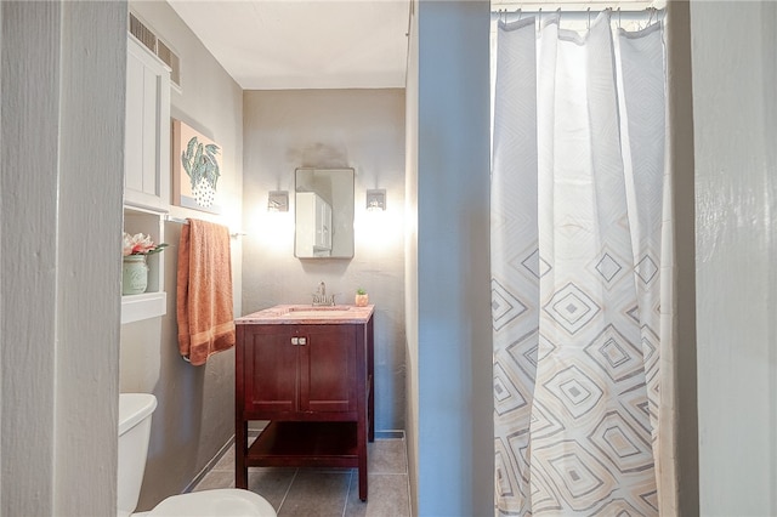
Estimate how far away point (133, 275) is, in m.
1.184
